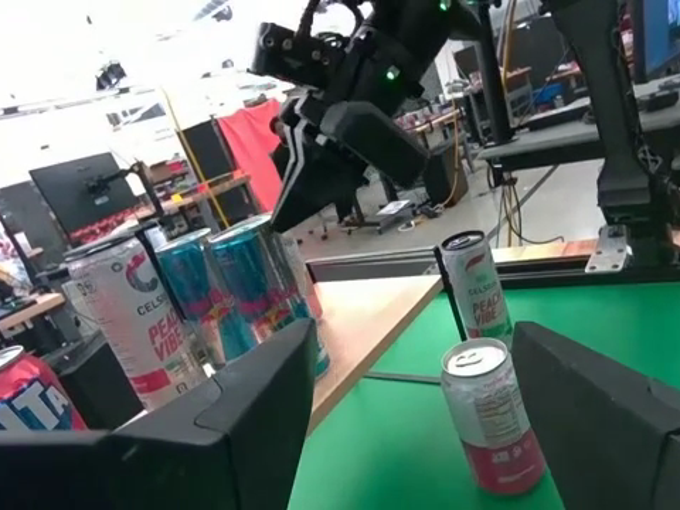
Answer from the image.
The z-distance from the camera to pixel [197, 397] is 6.9 centimeters.
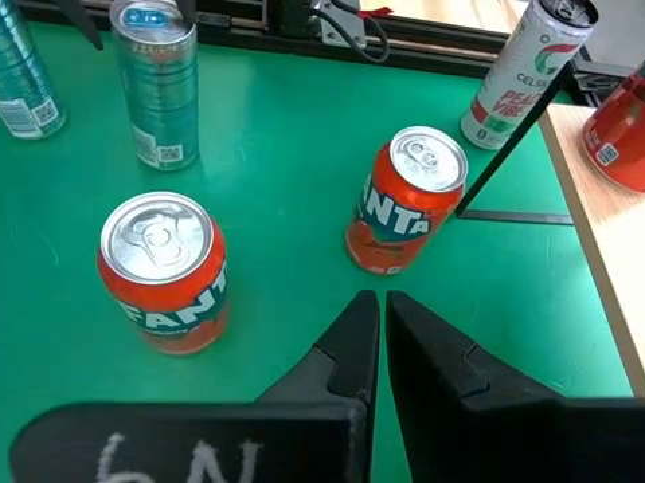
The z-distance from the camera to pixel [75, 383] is 30.1 centimeters.
